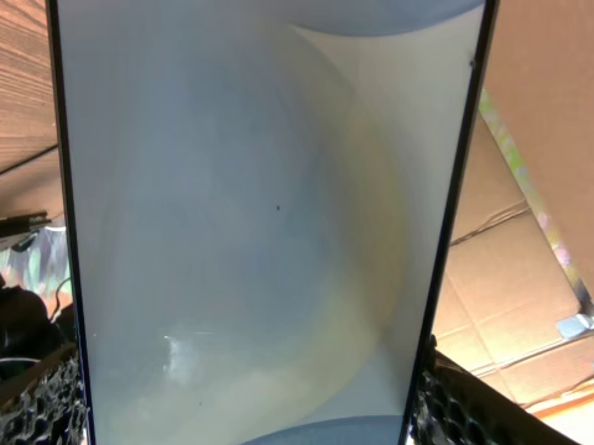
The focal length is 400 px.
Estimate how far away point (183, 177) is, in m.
0.076
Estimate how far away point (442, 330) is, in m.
0.939
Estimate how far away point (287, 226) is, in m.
0.080
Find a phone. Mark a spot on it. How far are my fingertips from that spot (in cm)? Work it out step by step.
Where the fingertips would meet: at (252, 365), depth: about 9.5 cm
Phone: at (267, 116), depth: about 7.4 cm
Ahead = object depth - fingertip depth = 7.4 - 9.5 = -2.1 cm
Right of the fingertips: about 0.3 cm
Down from the fingertips: about -5.3 cm
Distance = sqrt(ahead^2 + right^2 + down^2) = sqrt((-2.1)^2 + 0.3^2 + (-5.3)^2) = 5.7 cm
